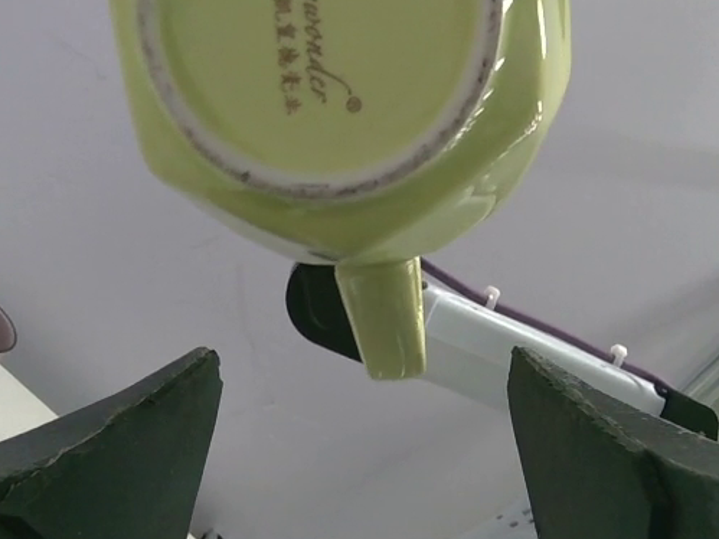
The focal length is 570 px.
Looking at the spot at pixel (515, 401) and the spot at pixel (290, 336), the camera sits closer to the spot at pixel (515, 401).
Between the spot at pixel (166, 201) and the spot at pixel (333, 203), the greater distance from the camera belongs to the spot at pixel (166, 201).
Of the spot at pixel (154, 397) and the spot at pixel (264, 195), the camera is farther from the spot at pixel (154, 397).
